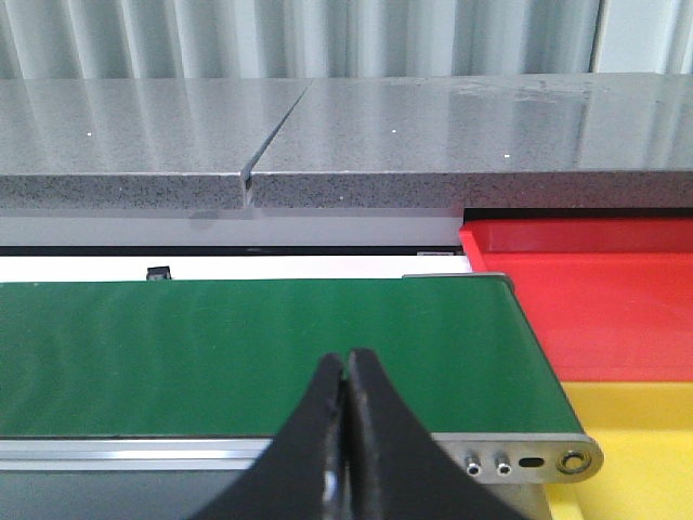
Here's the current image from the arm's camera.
lateral/vertical alignment correction for the yellow tray at 639,421
(A) right: 18.0cm, up: 14.8cm
(B) left: 18.0cm, up: 14.8cm
(C) left: 18.0cm, down: 14.8cm
(D) right: 18.0cm, down: 14.8cm
D
How far are the fingers' ends from the red tray at 604,286?
(A) 44.6cm
(B) 70.9cm
(C) 28.1cm
A
From the fingertips, how far forward (along the gripper axis) is the yellow tray at 639,421?
(A) 8.2cm
(B) 17.9cm
(C) 38.9cm
B
